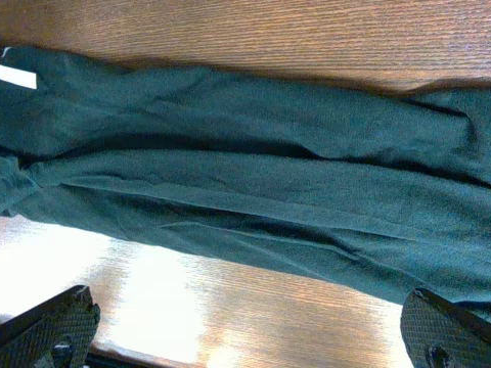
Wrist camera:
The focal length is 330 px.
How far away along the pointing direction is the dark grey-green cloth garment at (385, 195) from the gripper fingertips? 0.150 m
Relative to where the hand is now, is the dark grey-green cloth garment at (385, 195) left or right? right
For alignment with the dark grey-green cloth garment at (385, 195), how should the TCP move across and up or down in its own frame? right 0.101 m, down 0.040 m
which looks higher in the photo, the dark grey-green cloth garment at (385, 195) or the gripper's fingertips the dark grey-green cloth garment at (385, 195)
